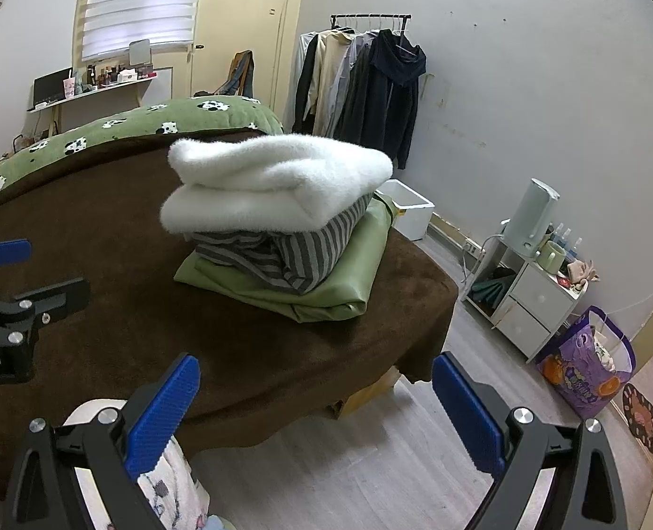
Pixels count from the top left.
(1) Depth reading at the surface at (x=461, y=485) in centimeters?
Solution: 54.5 cm
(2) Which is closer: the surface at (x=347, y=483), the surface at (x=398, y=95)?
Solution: The surface at (x=347, y=483)
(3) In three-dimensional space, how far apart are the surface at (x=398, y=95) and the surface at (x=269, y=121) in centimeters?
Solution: 67.8 cm
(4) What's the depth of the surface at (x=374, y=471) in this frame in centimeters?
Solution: 58.1 cm
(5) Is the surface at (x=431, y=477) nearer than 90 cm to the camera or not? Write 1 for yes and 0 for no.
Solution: 1
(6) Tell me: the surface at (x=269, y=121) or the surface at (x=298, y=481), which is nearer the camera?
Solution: The surface at (x=298, y=481)
